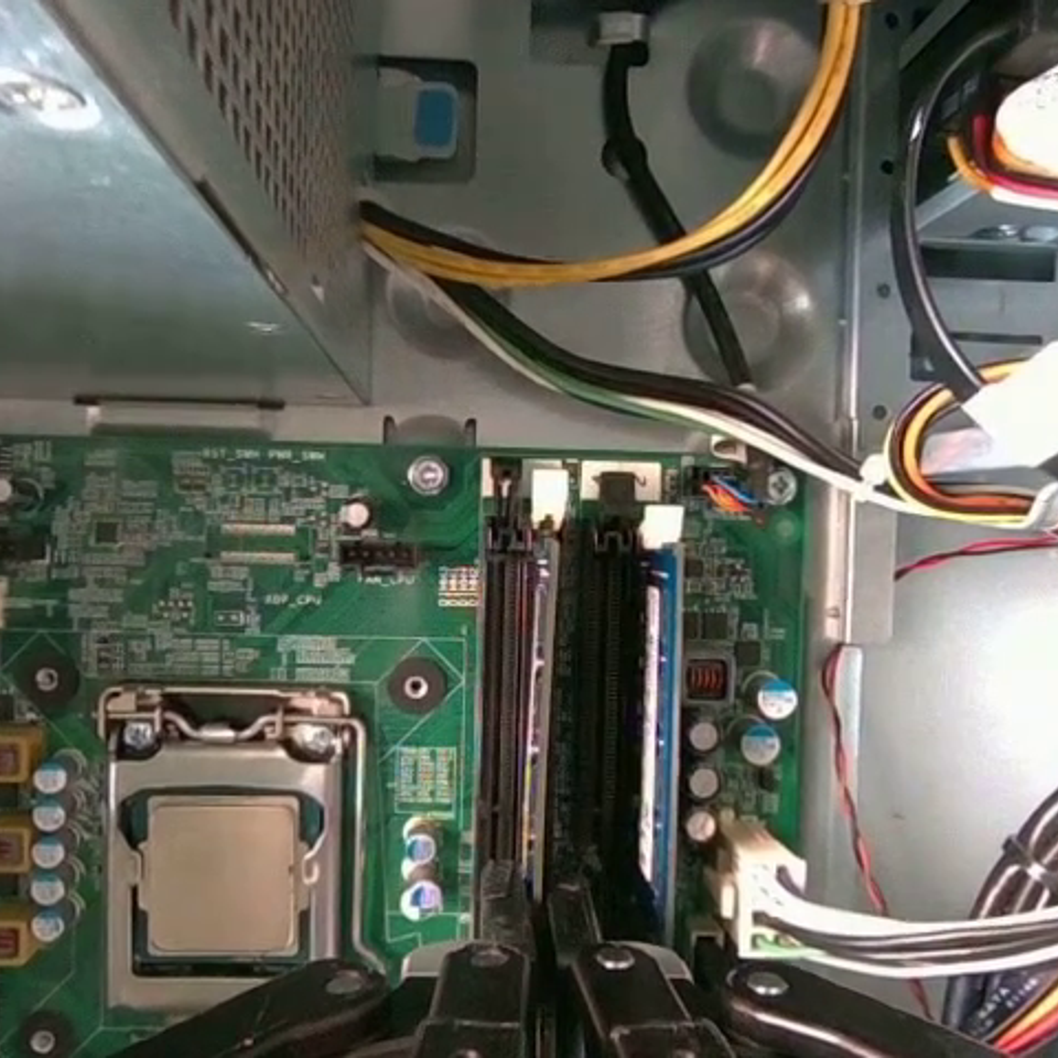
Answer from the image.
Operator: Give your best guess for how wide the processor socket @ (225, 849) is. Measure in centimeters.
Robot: around 3.2 cm
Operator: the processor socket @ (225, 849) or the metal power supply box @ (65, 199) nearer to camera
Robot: the metal power supply box
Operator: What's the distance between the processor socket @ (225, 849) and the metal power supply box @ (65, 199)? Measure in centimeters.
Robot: around 14.0 cm
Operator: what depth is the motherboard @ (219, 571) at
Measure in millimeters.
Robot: around 178 mm
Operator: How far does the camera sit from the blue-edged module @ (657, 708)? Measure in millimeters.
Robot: around 158 mm
